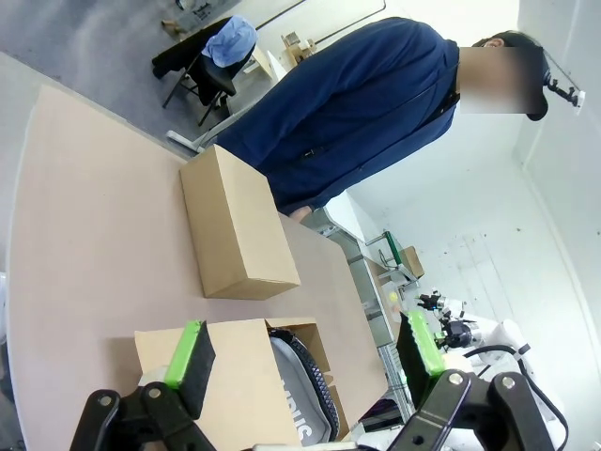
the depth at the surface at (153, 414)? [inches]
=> It's 3.2 in away.
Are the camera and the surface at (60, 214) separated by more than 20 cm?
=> yep
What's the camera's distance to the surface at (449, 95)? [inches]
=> Depth: 30.3 in.
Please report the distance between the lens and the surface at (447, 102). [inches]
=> Estimated at 30.9 in.
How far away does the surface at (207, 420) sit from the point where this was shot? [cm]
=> It's roughly 32.4 cm from the lens.
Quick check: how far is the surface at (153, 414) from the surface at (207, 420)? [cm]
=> About 29.4 cm apart.
